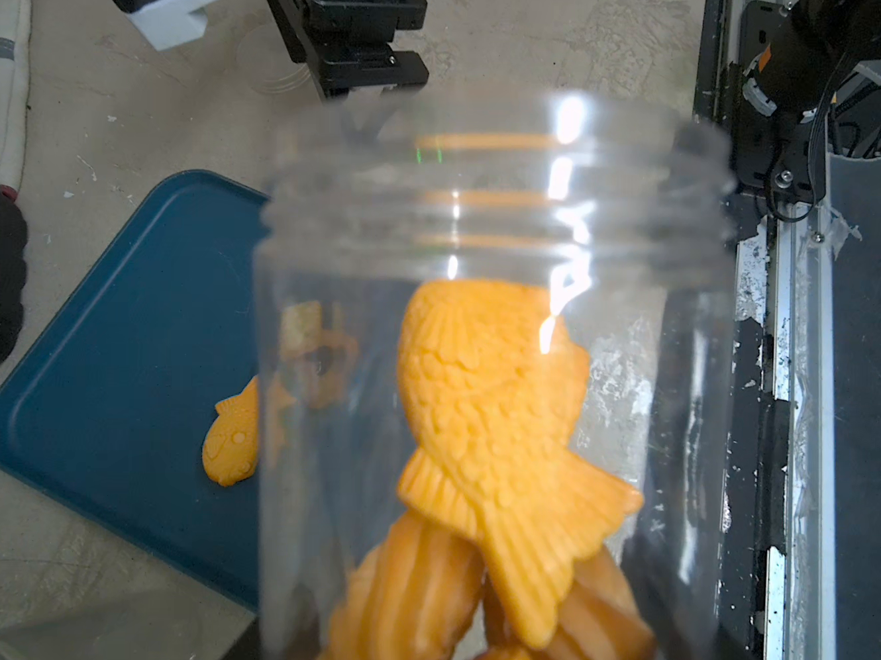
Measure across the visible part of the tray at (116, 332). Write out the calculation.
Real span ≈ 14.7 cm
Edges: (1, 386), (238, 390)
Span in pixels = √((238 − 1)² + (390 − 386)²) = 237 px
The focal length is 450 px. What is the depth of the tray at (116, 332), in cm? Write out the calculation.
Depth = focal length × real span / span in pixels = 450 × 14.7 / 237 = 27.9 cm
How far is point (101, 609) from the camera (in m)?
0.259
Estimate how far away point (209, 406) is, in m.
0.294
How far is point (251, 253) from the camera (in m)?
0.330
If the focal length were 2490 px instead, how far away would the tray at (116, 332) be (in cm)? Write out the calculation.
Depth = focal length × real span / span in pixels = 2490 × 14.7 / 237 = 154.4 cm
